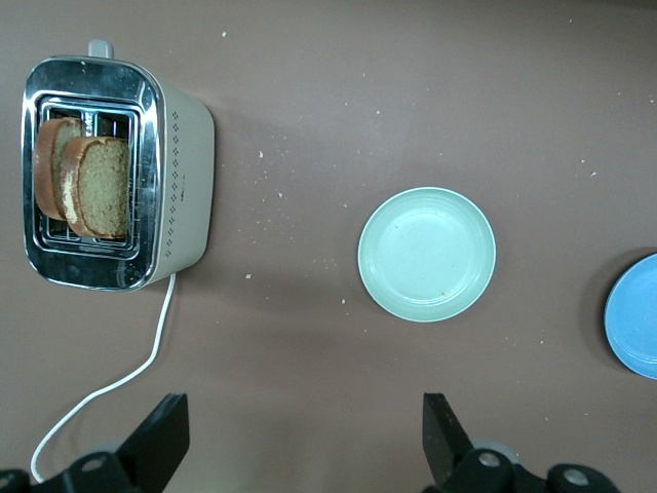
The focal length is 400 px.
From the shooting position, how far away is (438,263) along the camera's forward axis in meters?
0.591

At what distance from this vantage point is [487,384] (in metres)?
0.620

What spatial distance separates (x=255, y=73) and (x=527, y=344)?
22.62 inches

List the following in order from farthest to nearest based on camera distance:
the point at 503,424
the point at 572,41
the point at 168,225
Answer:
the point at 503,424 → the point at 572,41 → the point at 168,225

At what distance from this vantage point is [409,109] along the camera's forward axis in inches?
22.35

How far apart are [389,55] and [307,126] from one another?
0.152 meters

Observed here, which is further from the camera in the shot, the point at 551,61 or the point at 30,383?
the point at 30,383

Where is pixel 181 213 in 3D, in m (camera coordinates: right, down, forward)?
(-0.184, -0.046, 0.484)

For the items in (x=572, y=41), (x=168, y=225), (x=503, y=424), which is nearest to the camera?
(x=168, y=225)

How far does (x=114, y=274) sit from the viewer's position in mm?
437

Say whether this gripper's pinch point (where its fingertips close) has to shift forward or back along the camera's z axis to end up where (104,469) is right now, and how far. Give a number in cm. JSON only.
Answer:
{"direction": "back", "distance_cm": 6.3}

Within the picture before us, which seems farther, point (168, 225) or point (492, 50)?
point (492, 50)

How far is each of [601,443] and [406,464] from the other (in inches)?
12.17

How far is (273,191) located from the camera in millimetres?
594

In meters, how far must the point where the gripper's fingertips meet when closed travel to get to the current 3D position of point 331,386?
0.493

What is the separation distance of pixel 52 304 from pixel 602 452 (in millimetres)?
910

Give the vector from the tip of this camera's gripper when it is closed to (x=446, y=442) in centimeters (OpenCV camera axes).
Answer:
(4.4, -0.6, -4.8)

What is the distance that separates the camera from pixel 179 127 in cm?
45.4

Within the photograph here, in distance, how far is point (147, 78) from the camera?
407 mm

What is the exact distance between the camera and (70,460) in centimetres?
67.8

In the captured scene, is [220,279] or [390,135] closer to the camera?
[390,135]

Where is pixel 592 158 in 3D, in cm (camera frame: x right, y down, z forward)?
(37.4, -13.2, 56.5)

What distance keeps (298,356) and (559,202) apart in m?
0.456

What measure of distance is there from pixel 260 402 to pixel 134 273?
1.042ft

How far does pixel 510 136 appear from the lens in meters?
0.566

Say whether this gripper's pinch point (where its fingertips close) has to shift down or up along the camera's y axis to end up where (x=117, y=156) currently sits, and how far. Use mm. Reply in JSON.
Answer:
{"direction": "up", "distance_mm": 164}

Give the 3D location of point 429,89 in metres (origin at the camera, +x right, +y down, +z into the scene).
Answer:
(0.139, -0.229, 0.562)
